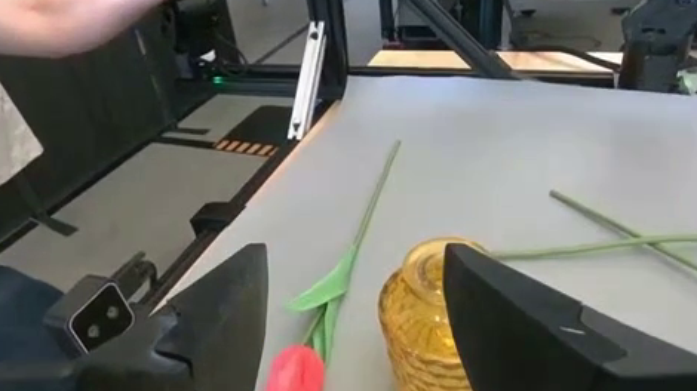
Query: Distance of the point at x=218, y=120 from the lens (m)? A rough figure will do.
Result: Roughly 2.54 m from the viewpoint.
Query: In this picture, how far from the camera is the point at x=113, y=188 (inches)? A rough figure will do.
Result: Its depth is about 82 in.
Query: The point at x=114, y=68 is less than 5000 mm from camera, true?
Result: Yes
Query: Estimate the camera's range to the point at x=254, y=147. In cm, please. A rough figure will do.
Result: The depth is 225 cm.
